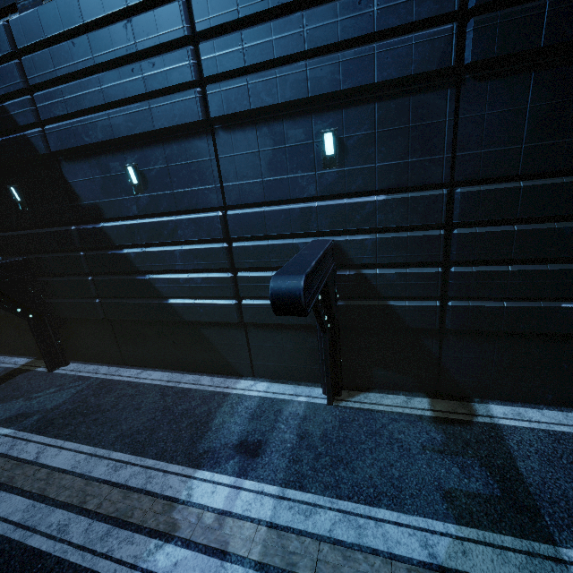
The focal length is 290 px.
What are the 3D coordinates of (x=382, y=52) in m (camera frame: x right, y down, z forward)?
(2.06, -5.02, 6.14)

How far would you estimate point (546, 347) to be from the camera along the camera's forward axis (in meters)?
7.32

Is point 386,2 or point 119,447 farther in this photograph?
point 119,447

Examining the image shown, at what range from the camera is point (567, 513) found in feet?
17.6

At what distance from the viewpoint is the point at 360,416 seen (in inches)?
321

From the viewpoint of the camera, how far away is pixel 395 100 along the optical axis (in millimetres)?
6535

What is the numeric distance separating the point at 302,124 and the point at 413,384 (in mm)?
8002

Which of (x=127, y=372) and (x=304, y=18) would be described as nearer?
(x=304, y=18)

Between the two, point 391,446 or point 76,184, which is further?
point 76,184

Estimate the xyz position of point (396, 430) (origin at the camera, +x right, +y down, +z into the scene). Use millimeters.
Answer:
(2905, 3807, 7590)

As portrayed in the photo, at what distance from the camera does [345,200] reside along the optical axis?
7398mm

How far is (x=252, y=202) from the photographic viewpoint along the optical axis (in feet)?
27.1

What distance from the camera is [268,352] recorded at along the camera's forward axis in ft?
32.3

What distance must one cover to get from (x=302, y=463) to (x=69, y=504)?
5.46 metres

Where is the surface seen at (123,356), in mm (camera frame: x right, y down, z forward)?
(-6888, 2963, 12078)

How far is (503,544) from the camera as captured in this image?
16.5 feet

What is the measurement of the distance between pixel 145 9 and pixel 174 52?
4.39ft

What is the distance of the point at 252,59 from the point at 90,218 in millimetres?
7570

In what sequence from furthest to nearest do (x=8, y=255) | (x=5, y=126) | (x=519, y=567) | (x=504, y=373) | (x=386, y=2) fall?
(x=8, y=255) → (x=5, y=126) → (x=504, y=373) → (x=386, y=2) → (x=519, y=567)

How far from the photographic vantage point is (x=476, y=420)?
7.61m

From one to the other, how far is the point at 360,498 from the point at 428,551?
1383 mm

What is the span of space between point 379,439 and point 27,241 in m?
14.2

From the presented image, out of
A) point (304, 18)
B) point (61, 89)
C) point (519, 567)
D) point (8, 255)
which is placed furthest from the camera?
point (8, 255)
